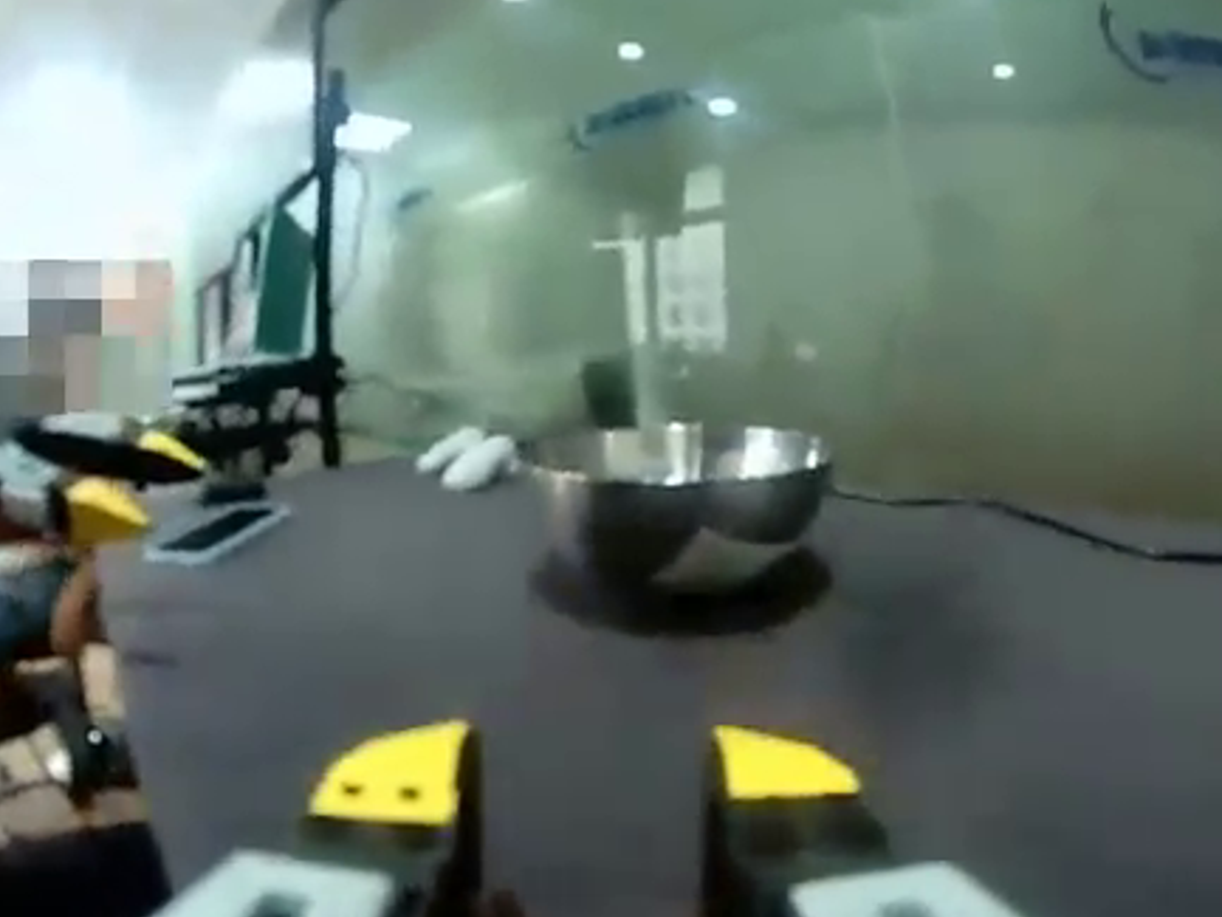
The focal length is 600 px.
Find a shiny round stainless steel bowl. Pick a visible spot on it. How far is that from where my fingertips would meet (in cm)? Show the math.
Where the fingertips would meet: at (638, 704), depth: about 12.8 cm
Shiny round stainless steel bowl: at (656, 509), depth: about 28.4 cm
Forward = object depth - fingertip depth = 28.4 - 12.8 = 15.6 cm
Right of the fingertips: about 2.1 cm
Down from the fingertips: about -3.3 cm
Total distance = sqrt(forward^2 + right^2 + down^2) = sqrt(15.6^2 + 2.1^2 + (-3.3)^2) = 16.1 cm
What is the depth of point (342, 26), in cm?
144.0
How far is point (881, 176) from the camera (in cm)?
56.3
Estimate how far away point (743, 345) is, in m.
0.742
